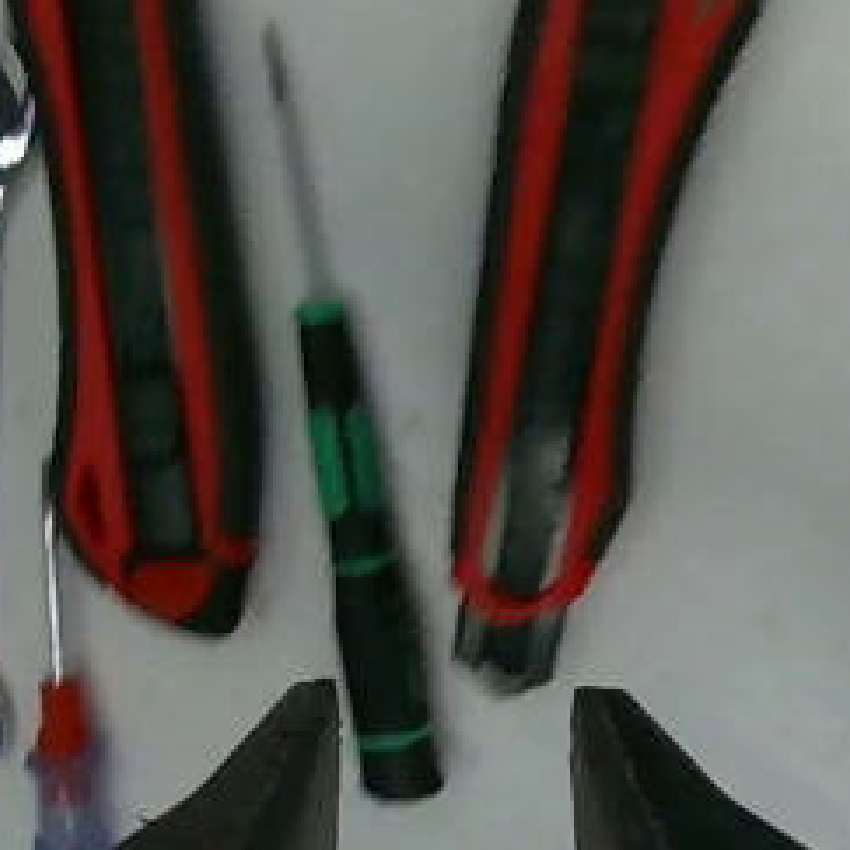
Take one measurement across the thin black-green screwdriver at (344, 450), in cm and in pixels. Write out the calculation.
Real size ≈ 15.0 cm
Edge pixels: (267, 26), (408, 800)
Size in pixels = √((408 − 267)² + (800 − 26)²) = 787 px
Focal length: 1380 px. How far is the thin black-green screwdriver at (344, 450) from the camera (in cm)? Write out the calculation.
Depth = focal length × real size ÷ size in pixels = 1380 × 15.0 ÷ 787 = 26.3 cm
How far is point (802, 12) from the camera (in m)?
0.240
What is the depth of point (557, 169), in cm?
23.5
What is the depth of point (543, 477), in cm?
24.9
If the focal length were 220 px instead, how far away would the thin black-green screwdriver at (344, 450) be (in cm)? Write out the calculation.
Depth = focal length × real size ÷ size in pixels = 220 × 15.0 ÷ 787 = 4.2 cm
